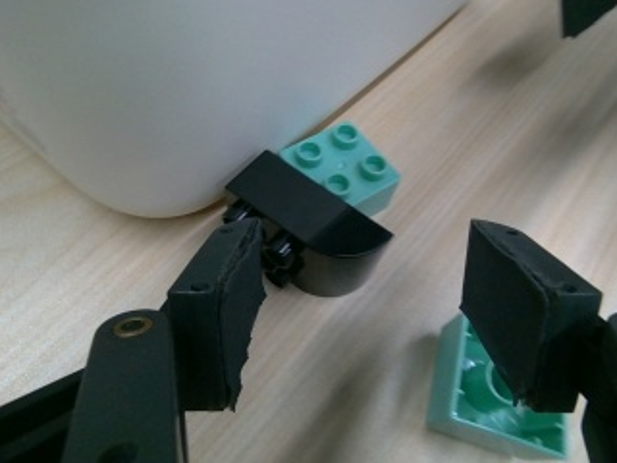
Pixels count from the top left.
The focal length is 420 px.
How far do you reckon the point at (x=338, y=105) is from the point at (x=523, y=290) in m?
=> 0.111 m
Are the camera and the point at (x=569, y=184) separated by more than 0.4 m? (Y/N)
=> N
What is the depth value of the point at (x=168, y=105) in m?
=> 0.095 m
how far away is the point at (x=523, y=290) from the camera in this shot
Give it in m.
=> 0.075 m
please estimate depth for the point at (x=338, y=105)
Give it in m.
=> 0.164 m
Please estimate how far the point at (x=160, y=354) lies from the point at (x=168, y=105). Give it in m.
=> 0.057 m
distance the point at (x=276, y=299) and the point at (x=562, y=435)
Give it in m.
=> 0.089 m
